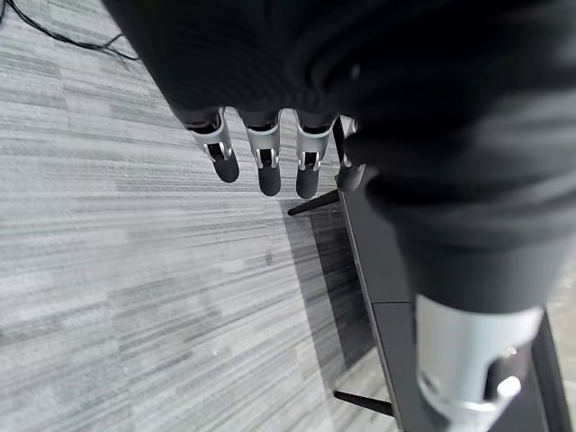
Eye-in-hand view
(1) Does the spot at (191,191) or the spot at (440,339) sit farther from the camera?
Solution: Farther: the spot at (191,191)
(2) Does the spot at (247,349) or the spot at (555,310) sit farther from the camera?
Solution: Farther: the spot at (247,349)
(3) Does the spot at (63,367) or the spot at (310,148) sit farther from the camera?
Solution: Farther: the spot at (63,367)
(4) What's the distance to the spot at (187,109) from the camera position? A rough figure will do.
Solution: It's about 9 centimetres away.
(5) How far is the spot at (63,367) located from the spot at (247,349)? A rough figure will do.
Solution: Roughly 40 centimetres.
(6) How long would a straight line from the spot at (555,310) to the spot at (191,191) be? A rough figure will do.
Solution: ~82 centimetres
